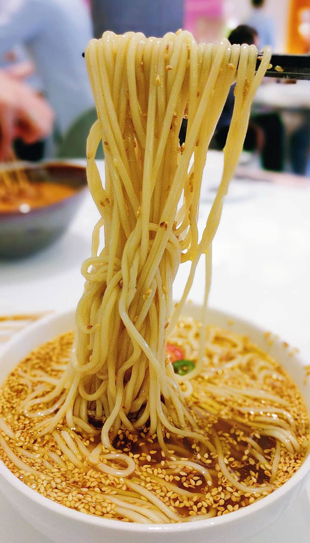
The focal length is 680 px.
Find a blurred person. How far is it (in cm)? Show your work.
Pixel: (258, 123)
Edge pixels: (234, 29), (266, 169)
Size in the image = √((266 − 234)² + (169 − 29)²) = 144 px
True size ≈ 94.3 cm
Distance = focal length × true size / size in the image = 680 × 94.3 / 144 = 445.3 cm
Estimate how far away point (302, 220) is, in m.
3.011
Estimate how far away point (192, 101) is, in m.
1.891
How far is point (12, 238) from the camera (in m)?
2.598
